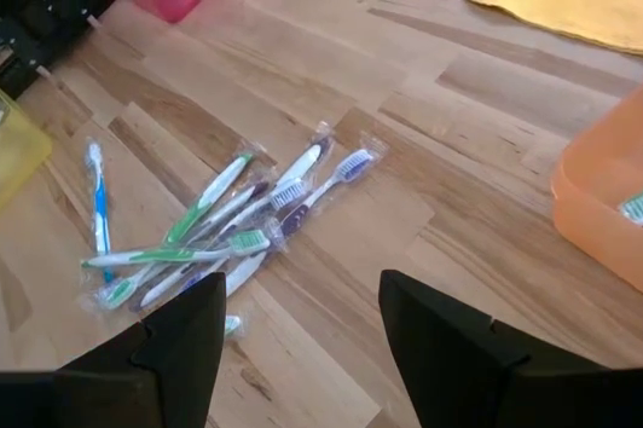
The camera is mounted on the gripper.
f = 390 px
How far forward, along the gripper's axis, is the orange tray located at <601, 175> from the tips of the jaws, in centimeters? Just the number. 14.8
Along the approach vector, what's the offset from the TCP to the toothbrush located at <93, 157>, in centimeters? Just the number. 35.4
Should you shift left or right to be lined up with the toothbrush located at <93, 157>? left
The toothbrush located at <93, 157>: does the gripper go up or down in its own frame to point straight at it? down
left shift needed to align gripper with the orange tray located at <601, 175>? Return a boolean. False
